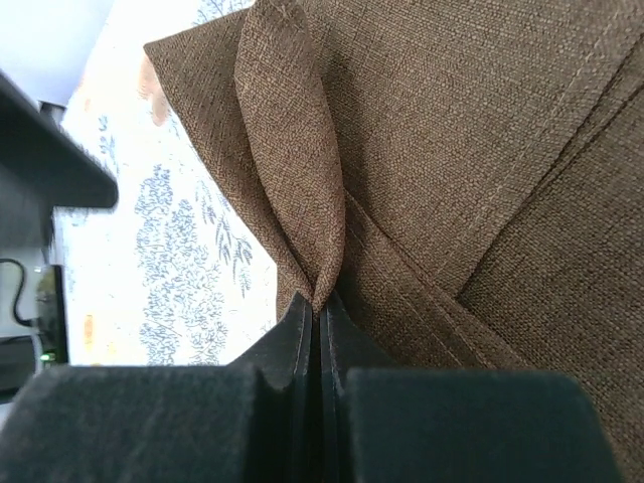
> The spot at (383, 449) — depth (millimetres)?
30 millimetres
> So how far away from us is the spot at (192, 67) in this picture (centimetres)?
14.0 centimetres
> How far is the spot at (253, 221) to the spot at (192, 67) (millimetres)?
62 millimetres
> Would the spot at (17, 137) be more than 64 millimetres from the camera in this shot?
yep
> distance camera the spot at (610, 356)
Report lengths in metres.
0.093 metres
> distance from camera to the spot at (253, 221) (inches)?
5.0 inches
